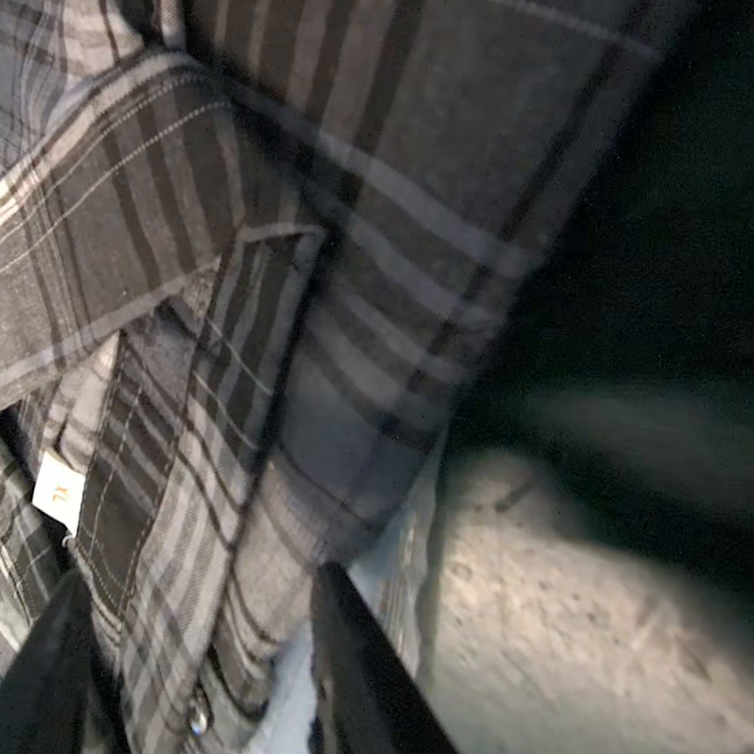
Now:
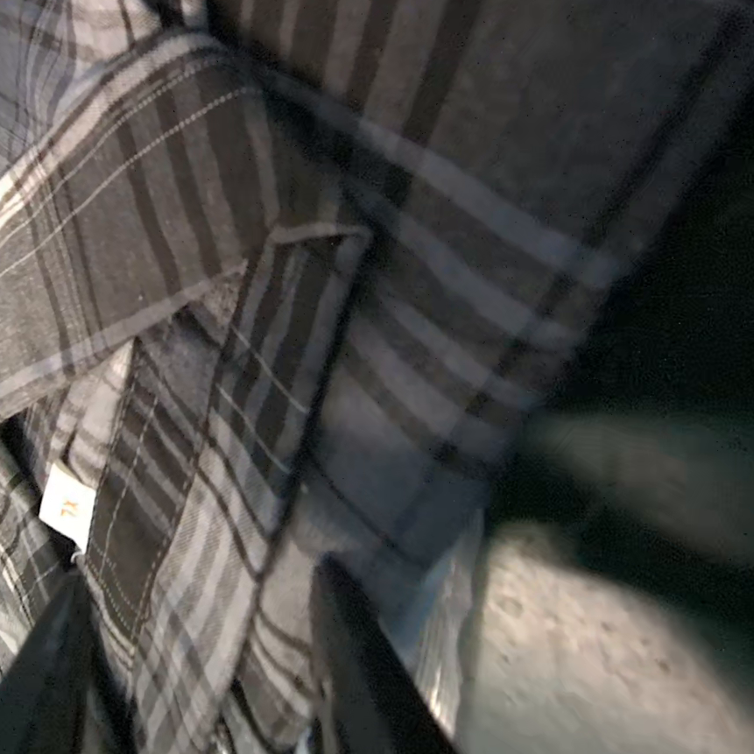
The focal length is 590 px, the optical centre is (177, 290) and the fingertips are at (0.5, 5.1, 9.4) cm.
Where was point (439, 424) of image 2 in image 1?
[383, 399]
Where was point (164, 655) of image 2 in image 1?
[147, 628]
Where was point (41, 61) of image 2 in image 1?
[35, 75]
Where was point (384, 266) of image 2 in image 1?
[338, 261]
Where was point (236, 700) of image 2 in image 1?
[211, 666]
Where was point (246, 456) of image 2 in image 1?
[219, 436]
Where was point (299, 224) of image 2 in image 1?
[263, 224]
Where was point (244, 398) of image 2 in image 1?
[217, 383]
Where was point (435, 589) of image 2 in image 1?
[389, 553]
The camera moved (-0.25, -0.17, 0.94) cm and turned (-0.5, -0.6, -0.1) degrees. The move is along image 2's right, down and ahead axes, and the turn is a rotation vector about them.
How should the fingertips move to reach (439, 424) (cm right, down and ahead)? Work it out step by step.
Match in image 1: (383, 399)
Lens distortion: small
With the camera's turn undone = (383, 399) rotated by (0.5, 0.6, 0.1) degrees = (389, 394)
Shift in x = 389 - 439 = -50 px
Pixels from centre = 389 - 177 = 212 px
Depth = (focal length * move right - pixels from centre * move ahead) / shift = (590 * (-0.25) - 212 * 0.94) / (-50) = (-147.5 - 199.28) / (-50) = -346.78 / (-50) = 6.9 cm
Right of the camera = (x - centre x) * depth / focal length = (439 - 177) * 6.9 / 590 = 3.1 cm
Down from the camera = (y - centre y) * depth / focal length = (424 - 290) * 6.9 / 590 = 1.6 cm
From the fingertips = (right, down, depth) - fingertips = (3.1, 1.6, 6.9) - (0.5, 5.1, 9.4) = (2.6, -3.5, -2.5) cm
Would closing now pinch that exact spot? no
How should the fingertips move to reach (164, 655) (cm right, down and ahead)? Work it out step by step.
Match in image 1: (147, 628)
Lens distortion: small
With the camera's turn undone = (147, 628) rotated by (0.5, 0.6, 0.1) degrees = (153, 621)
Shift in y = 621 - 655 = -34 px
Pixels from centre = 621 - 290 = 331 px
Depth = (focal length * move down - pixels from centre * move ahead) / shift = (590 * (-0.17) - 331 * 0.94) / (-34) = (-100.3 - 311.14) / (-34) = -411.44 / (-34) = 12.1 cm
Right of the camera: about -0.3 cm
Down from the camera: about 7.0 cm
From the fingertips = (right, down, depth) - fingertips = (-0.3, 7.0, 12.1) - (0.5, 5.1, 9.4) = (-0.8, 1.9, 2.7) cm
Would closing now pinch that exact spot? no
